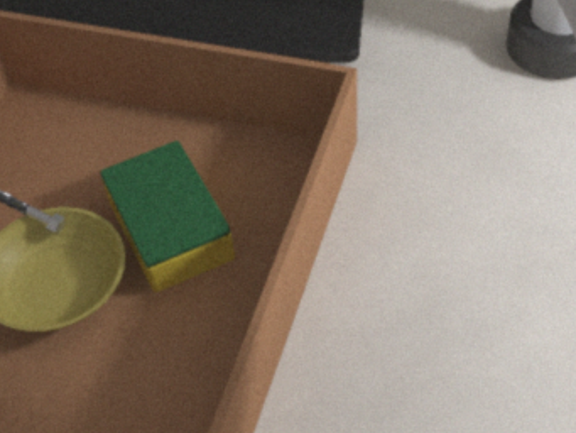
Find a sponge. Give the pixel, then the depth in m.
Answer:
(168, 215), 0.662 m

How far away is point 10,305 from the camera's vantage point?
65.8cm

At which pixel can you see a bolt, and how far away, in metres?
[39,217], 0.676 metres

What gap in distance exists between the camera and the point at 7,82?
802 millimetres

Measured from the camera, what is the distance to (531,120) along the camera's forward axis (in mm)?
749

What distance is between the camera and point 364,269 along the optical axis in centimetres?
67.2
